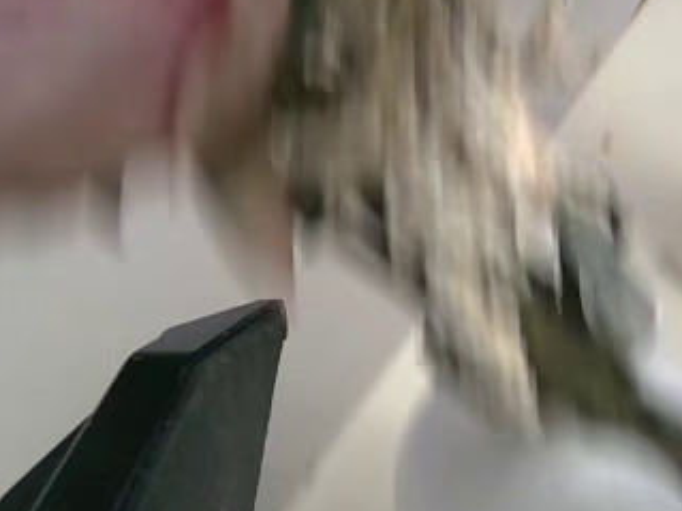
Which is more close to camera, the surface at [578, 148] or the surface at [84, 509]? the surface at [84, 509]
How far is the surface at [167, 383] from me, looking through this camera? approx. 3.1 in
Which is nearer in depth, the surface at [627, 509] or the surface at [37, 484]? the surface at [37, 484]
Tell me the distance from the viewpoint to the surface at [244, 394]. approx. 3.6 in
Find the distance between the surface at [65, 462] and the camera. approx. 2.8 in
